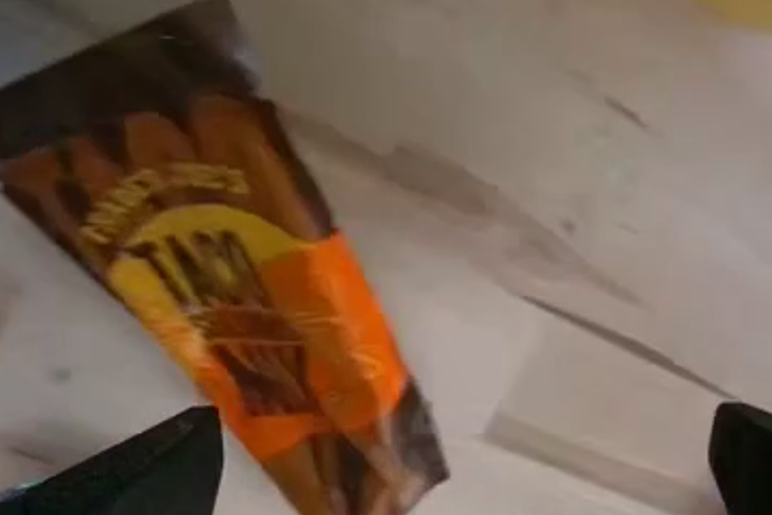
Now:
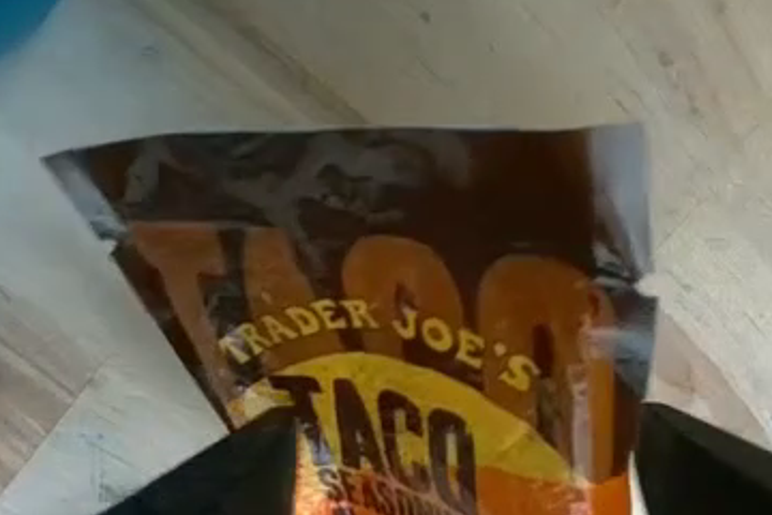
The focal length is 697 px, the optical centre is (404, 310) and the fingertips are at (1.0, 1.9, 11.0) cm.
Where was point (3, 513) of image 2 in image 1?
out of view
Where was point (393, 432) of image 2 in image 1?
[211, 263]
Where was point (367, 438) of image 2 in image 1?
[203, 276]
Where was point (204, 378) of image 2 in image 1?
[88, 265]
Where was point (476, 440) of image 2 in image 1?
[245, 244]
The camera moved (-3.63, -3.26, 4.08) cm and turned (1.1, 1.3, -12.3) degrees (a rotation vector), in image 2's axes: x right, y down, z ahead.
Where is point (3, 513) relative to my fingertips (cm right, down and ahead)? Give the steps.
Same point in image 1: out of view, so can't triangulate
Estimated depth ≈ 12.4 cm
Right of the camera = (x − centre x) × depth ÷ focal length = (3 − 404) × 12.4 ÷ 697 = -7.1 cm
Down from the camera = (y − centre y) × depth ÷ focal length = (513 − 310) × 12.4 ÷ 697 = 3.6 cm
From the fingertips = (right, down, depth) − fingertips = (-7.1, 3.6, 12.4) − (1.0, 1.9, 11.0) = (-8.1, 1.7, 1.4) cm
Between the fingers? no
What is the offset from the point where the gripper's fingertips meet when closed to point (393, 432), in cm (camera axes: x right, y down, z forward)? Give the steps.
Same point in image 1: (211, 263)
Lens distortion: small
Without the rotation = (211, 263) rotated by (-1.1, -1.3, 12.3) degrees = (207, 234)
Shift in y = 234 − 432 = -198 px
Pixels from centre = 234 − 310 = -76 px
Depth = (focal length × move down − pixels from centre × move ahead) ÷ shift = (697 × (-3.26) − (-76) × 4.08) ÷ (-198) = (-2272.22 − (-310.08)) ÷ (-198) = -1962.14 ÷ (-198) = 9.9 cm
Right of the camera = (x − centre x) × depth ÷ focal length = (393 − 404) × 9.9 ÷ 697 = -0.2 cm
Down from the camera = (y − centre y) × depth ÷ focal length = (432 − 310) × 9.9 ÷ 697 = 1.7 cm
From the fingertips = (right, down, depth) − fingertips = (-0.2, 1.7, 9.9) − (1.0, 1.9, 11.0) = (-1.2, -0.2, -1.1) cm
Between the fingers? yes
